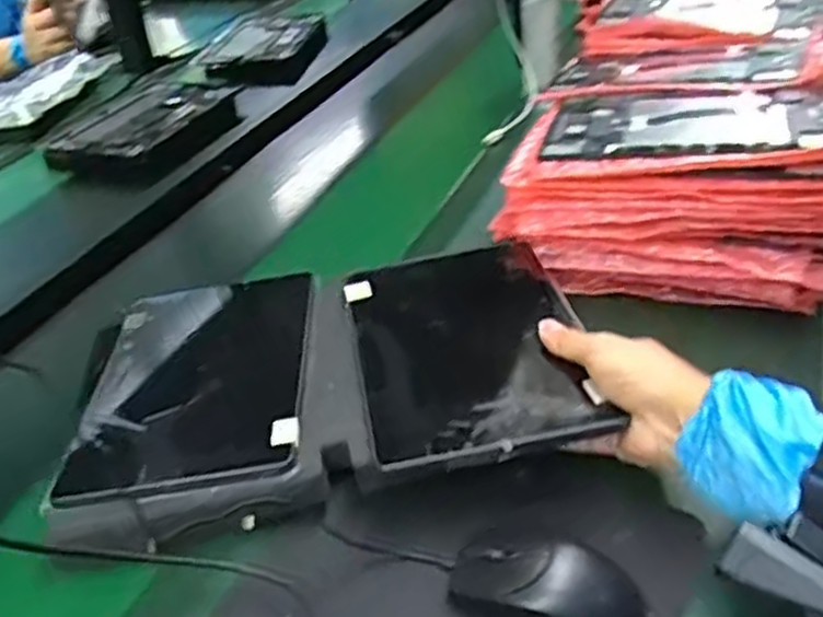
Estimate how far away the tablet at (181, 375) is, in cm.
66.4
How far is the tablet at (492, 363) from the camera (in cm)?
63.8
